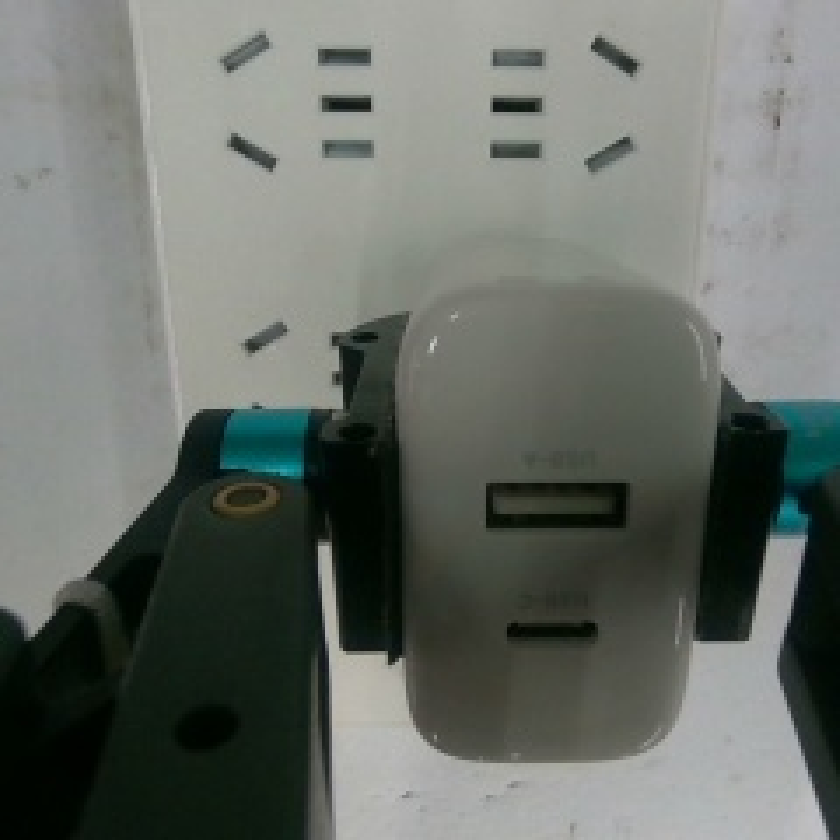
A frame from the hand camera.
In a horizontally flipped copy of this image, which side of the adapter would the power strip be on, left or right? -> Right.
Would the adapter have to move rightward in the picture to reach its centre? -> No.
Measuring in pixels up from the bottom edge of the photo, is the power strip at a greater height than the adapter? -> Yes.
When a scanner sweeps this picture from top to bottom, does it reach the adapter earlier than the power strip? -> No.
